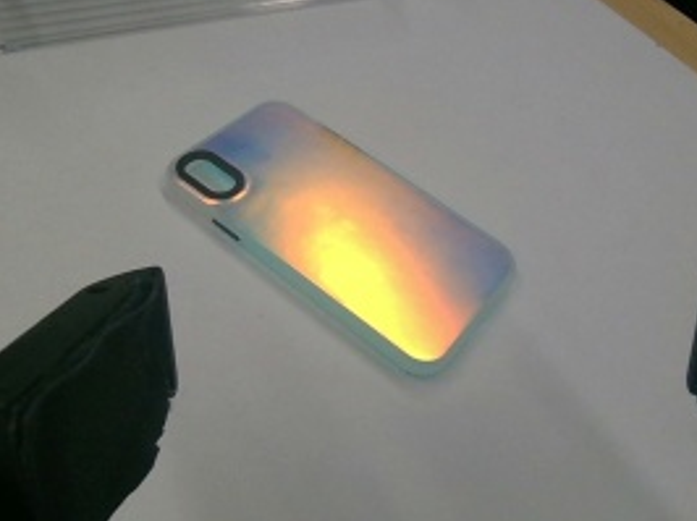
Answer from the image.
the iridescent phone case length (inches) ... 6
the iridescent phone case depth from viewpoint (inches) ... 9
